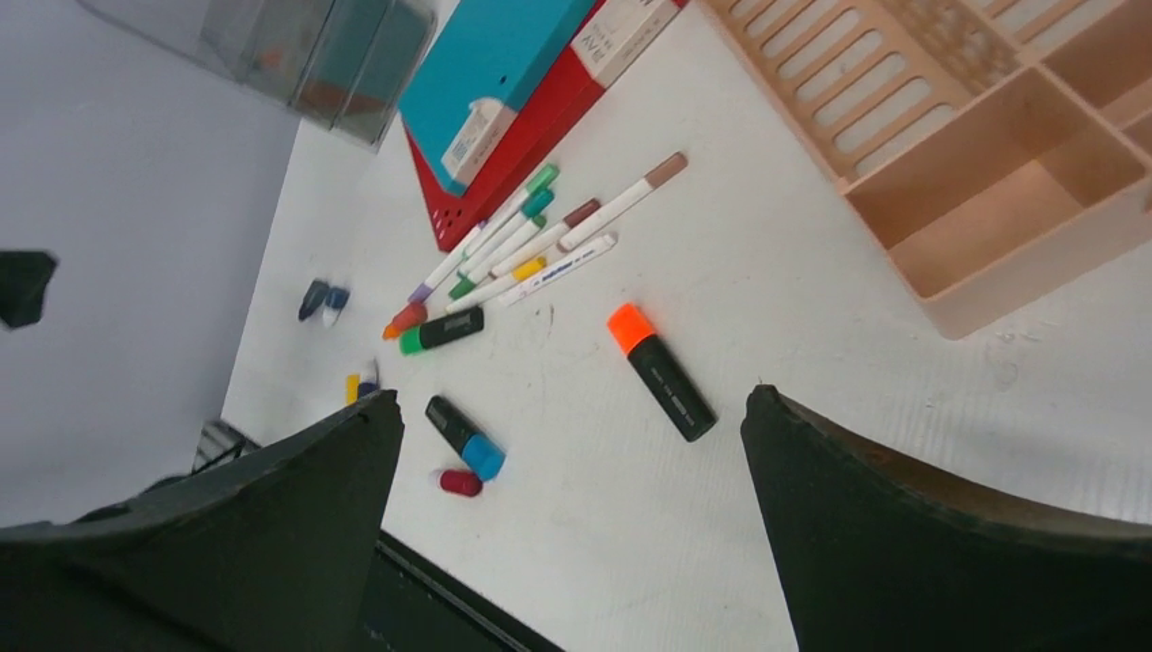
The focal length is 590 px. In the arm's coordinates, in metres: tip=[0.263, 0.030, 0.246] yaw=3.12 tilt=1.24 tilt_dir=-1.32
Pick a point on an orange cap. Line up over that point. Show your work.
Orange cap: at (629, 326)
Going straight down, the gripper lands at: (836, 448)
Offset right in the picture: about -0.124 m
Offset up in the picture: about 0.089 m
Picture right, in the arm's axes = (cos(yaw), sin(yaw)) = (cos(3.12), sin(3.12)) = (-1.000, 0.022)
Picture up, in the arm's axes = (-sin(yaw), cos(yaw)) = (-0.022, -1.000)
Move = offset right * picture right + offset up * picture up = -0.124 * (-1.000, 0.022) + 0.089 * (-0.022, -1.000) = (0.122, -0.092) m
Goal = tip + move = (0.263, 0.030) + (0.122, -0.092) = (0.385, -0.062) m
Distance to move = sqrt(0.122^2 + (-0.092)^2) = 0.153 m
Lined up before moving (within 0.02 m)? 0.153 >= 0.02, so no
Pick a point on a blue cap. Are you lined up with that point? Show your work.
Blue cap: at (481, 455)
Going straight down, the gripper lands at: (836, 448)
Offset right in the picture: about -0.272 m
Offset up in the picture: about 0.006 m
Picture right, in the arm's axes = (cos(yaw), sin(yaw)) = (cos(3.12), sin(3.12)) = (-1.000, 0.022)
Picture up, in the arm's axes = (-sin(yaw), cos(yaw)) = (-0.022, -1.000)
Move = offset right * picture right + offset up * picture up = -0.272 * (-1.000, 0.022) + 0.006 * (-0.022, -1.000) = (0.272, -0.012) m
Goal = tip + move = (0.263, 0.030) + (0.272, -0.012) = (0.535, 0.018) m
Distance to move = sqrt(0.272^2 + (-0.012)^2) = 0.272 m
Lined up (within 0.02 m)? 0.272 >= 0.02, so no
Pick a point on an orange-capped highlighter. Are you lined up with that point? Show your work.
Orange-capped highlighter: at (658, 367)
Going straight down, the gripper lands at: (836, 448)
Offset right in the picture: about -0.103 m
Offset up in the picture: about 0.057 m
Picture right, in the arm's axes = (cos(yaw), sin(yaw)) = (cos(3.12), sin(3.12)) = (-1.000, 0.022)
Picture up, in the arm's axes = (-sin(yaw), cos(yaw)) = (-0.022, -1.000)
Move = offset right * picture right + offset up * picture up = -0.103 * (-1.000, 0.022) + 0.057 * (-0.022, -1.000) = (0.102, -0.059) m
Goal = tip + move = (0.263, 0.030) + (0.102, -0.059) = (0.365, -0.029) m
Distance to move = sqrt(0.102^2 + (-0.059)^2) = 0.118 m
Lined up (within 0.02 m)? 0.118 >= 0.02, so no
